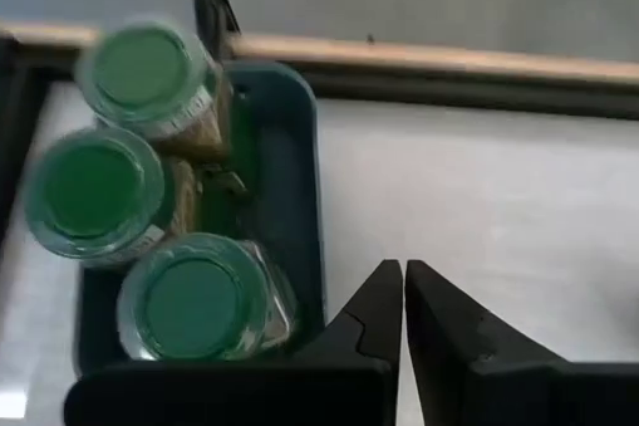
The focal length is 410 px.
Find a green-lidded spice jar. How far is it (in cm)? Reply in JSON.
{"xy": [109, 195], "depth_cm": 12.6}
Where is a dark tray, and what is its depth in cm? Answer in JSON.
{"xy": [280, 216], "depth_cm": 24.0}
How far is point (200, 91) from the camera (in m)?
0.141
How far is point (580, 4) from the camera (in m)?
1.247
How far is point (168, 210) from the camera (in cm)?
13.3
